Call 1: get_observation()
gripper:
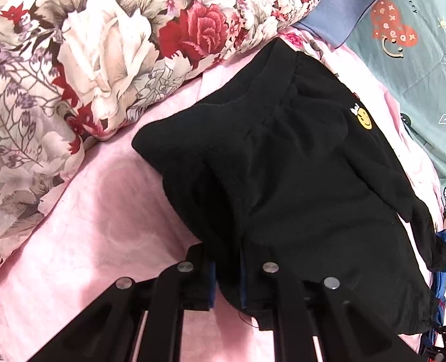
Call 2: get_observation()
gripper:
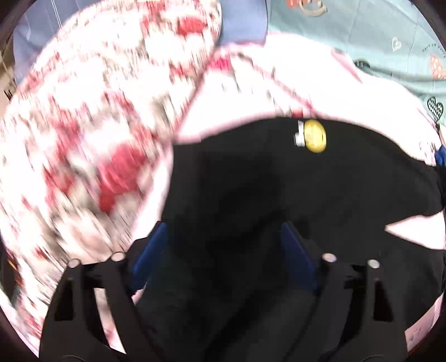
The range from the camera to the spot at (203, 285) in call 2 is 0.17 metres.
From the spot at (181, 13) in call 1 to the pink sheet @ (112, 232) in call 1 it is 0.16 metres.
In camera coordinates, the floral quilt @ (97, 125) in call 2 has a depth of 0.13 metres.
